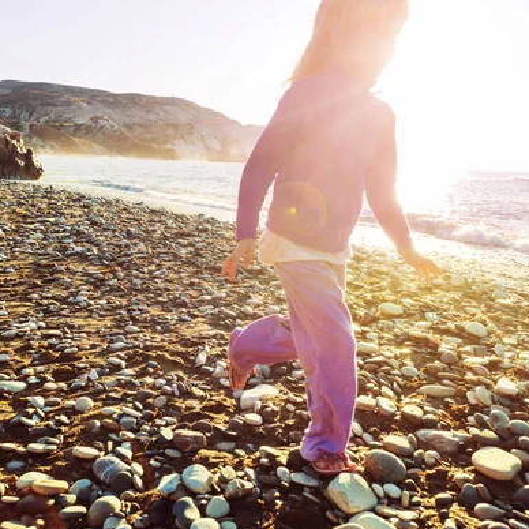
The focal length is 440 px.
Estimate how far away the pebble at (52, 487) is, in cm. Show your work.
Endpoints: (30, 488), (69, 486)
True span: about 22.0 cm
Span in the image = sqrt((69 - 30)^2 + (488 - 486)^2) = 39 px
Distance = focal length * true span / span in the image = 440 * 22.0 / 39 = 248.2 cm
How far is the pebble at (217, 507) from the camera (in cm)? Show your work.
Endpoints: (205, 507), (230, 507)
True span: about 13.7 cm
Span in the image = 230 - 205 = 25 px
Distance = focal length * true span / span in the image = 440 * 13.7 / 25 = 241.1 cm
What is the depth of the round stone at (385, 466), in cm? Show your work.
Endpoints: (364, 466), (406, 466)
True span: about 26.6 cm
Span in the image = 406 - 364 = 42 px
Distance = focal length * true span / span in the image = 440 * 26.6 / 42 = 278.7 cm
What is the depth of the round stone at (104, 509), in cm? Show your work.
Endpoints: (88, 524), (119, 499)
True span: about 21.0 cm
Span in the image = sqrt((119 - 88)^2 + (524 - 499)^2) = 40 px
Distance = focal length * true span / span in the image = 440 * 21.0 / 40 = 231.0 cm
